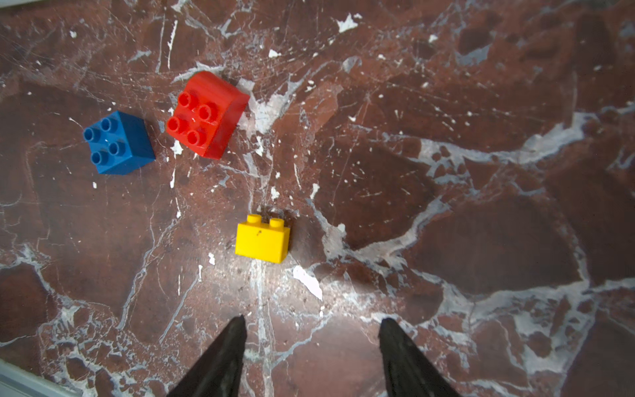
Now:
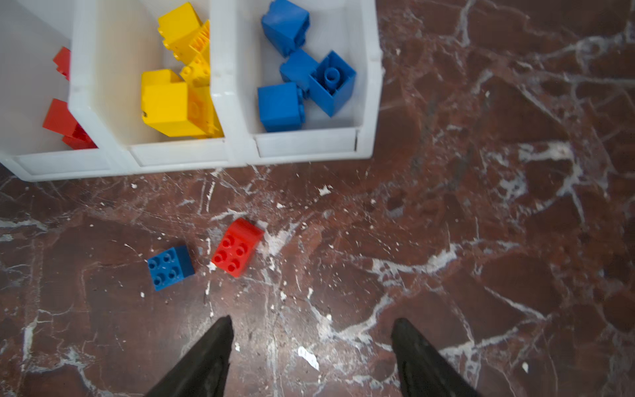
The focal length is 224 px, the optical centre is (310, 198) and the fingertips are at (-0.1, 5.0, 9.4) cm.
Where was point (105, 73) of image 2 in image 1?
out of view
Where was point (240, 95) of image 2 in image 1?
out of view
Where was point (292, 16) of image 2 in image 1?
out of view
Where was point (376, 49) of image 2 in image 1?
out of view
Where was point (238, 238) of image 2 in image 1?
[202, 97]
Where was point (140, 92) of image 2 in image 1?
out of view
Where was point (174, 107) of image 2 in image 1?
out of view
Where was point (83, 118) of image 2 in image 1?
out of view
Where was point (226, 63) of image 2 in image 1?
out of view
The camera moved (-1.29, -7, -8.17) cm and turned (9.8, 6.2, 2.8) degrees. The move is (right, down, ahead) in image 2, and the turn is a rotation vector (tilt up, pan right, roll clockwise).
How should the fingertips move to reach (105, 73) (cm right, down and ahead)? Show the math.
In image 1: out of view, so can't triangulate
Depth ≈ 19.5 cm
Right of the camera ≈ -17.8 cm
Down from the camera ≈ -10.2 cm
Offset = (right, down, depth) - fingertips = (-17.8, -10.2, 19.5) - (-0.1, 5.0, 9.4) = (-17.7, -15.2, 10.1) cm
Between the fingers? no
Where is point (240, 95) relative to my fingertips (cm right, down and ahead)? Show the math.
In image 1: out of view, so can't triangulate
Depth ≈ 17.8 cm
Right of the camera ≈ -5.6 cm
Down from the camera ≈ -7.7 cm
Offset = (right, down, depth) - fingertips = (-5.6, -7.7, 17.8) - (-0.1, 5.0, 9.4) = (-5.5, -12.7, 8.4) cm
Between the fingers? no
